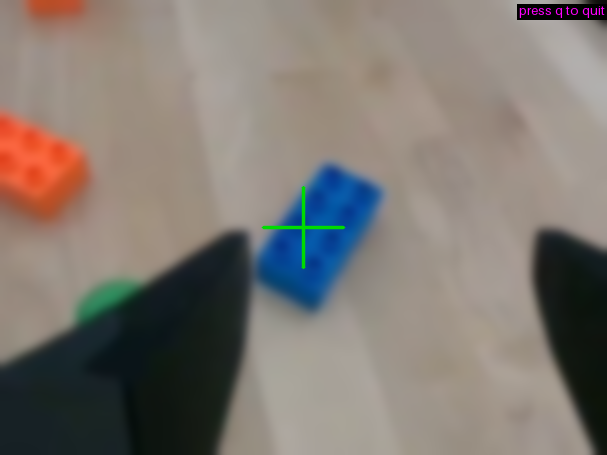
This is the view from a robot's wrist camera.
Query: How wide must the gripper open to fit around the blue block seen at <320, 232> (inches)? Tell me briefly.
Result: 1.3 in, roughly.
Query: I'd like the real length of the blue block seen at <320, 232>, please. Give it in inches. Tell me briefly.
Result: I make the blue block seen at <320, 232> about 2.5 in.
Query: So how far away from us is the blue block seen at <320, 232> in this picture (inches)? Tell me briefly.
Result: It's roughly 10.5 in from the lens.
